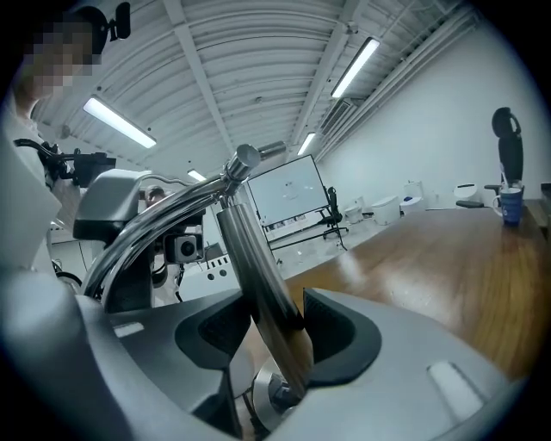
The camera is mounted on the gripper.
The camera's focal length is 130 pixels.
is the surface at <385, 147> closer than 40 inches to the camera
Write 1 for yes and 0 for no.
0

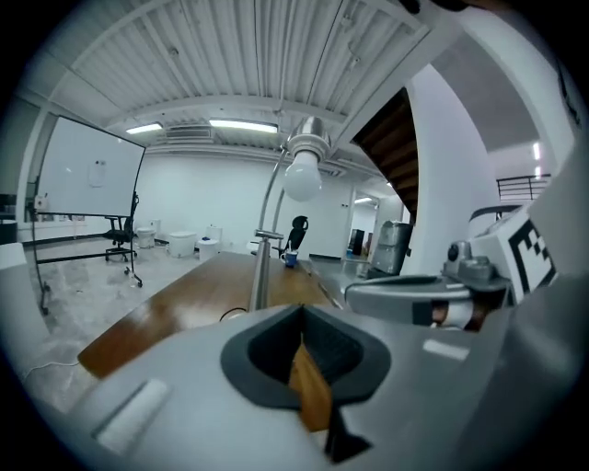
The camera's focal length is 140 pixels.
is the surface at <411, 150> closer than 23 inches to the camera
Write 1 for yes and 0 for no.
0

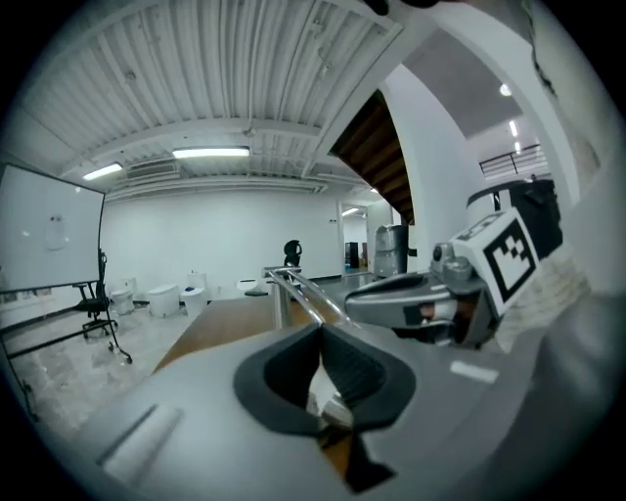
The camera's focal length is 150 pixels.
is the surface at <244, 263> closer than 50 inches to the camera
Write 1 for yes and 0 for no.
0

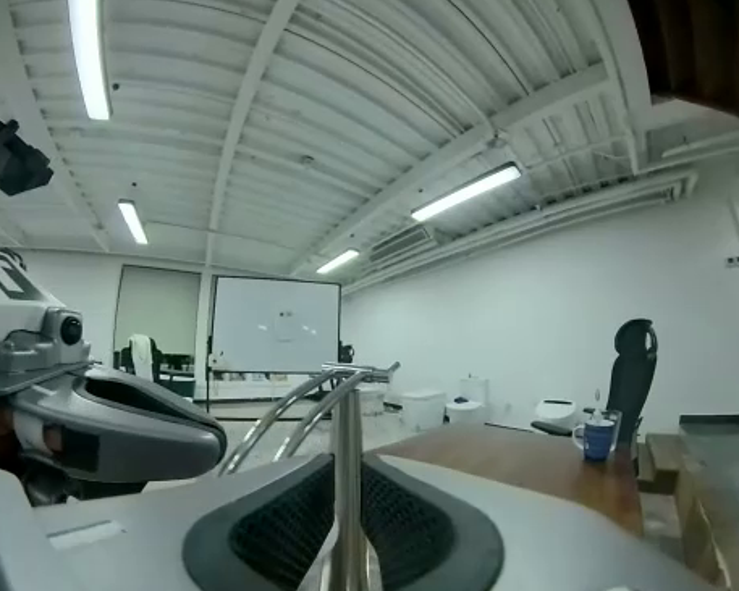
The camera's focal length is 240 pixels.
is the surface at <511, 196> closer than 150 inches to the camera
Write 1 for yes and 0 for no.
1

